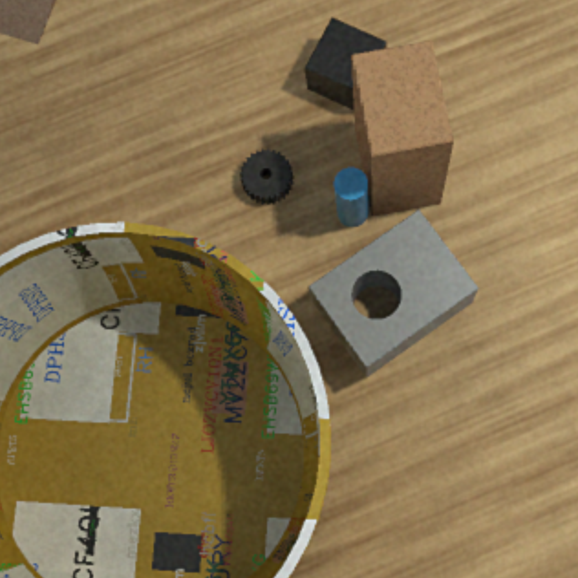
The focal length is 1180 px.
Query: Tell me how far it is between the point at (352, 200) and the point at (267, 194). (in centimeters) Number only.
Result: 6.2
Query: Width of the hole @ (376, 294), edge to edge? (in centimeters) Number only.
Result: 2.4
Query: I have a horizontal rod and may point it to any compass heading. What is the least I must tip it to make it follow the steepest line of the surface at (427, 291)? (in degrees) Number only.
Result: 0
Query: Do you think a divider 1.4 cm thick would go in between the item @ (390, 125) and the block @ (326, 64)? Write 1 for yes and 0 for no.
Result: 0
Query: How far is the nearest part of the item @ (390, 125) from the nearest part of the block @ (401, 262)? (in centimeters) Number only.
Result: 1.0
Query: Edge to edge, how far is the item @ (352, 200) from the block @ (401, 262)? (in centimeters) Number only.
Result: 1.8
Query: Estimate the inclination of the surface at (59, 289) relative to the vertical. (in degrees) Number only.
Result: 8
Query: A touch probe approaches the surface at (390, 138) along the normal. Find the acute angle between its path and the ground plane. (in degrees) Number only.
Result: 90
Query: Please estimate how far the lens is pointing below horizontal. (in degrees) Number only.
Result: 78
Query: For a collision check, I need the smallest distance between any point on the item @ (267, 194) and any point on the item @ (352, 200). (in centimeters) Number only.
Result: 2.7
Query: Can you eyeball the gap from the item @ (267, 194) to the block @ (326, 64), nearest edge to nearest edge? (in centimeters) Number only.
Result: 4.2
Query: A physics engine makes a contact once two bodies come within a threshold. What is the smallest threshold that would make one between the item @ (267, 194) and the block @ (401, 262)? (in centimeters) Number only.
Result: 5.4
